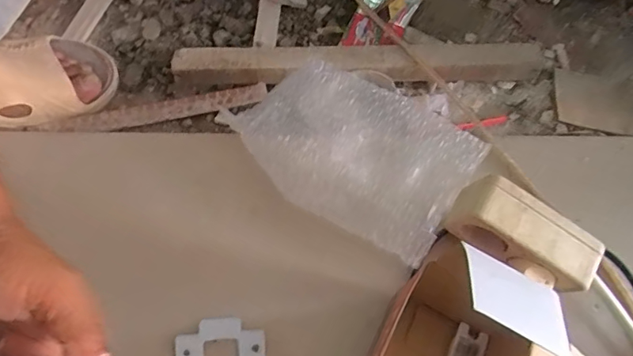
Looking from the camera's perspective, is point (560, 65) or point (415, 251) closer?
point (415, 251)

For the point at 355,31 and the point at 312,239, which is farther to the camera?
the point at 355,31

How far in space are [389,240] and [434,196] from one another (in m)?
0.05

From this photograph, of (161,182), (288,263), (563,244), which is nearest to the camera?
(563,244)

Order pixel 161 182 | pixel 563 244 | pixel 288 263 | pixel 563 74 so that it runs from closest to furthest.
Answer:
pixel 563 244 < pixel 288 263 < pixel 161 182 < pixel 563 74

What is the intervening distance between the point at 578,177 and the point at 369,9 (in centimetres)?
29.4

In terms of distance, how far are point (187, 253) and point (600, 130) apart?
1.373ft

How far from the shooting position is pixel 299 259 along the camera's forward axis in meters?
0.42

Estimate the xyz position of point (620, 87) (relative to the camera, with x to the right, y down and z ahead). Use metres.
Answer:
(0.326, -0.097, 0.516)

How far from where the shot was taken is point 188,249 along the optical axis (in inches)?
17.45

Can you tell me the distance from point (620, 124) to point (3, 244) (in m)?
0.53

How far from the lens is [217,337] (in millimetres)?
380

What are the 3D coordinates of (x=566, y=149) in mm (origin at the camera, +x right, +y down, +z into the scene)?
(240, -27, 463)

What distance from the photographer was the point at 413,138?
400mm

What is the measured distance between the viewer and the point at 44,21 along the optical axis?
596 mm

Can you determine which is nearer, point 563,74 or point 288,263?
point 288,263

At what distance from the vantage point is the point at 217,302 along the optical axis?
0.42 m

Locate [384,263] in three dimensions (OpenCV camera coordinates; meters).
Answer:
(0.058, 0.072, 0.408)

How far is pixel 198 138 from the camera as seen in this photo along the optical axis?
0.48 m

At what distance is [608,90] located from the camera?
1.691ft

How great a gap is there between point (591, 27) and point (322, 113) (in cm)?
36.7

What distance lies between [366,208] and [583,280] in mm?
165

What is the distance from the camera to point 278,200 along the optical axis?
17.32 inches
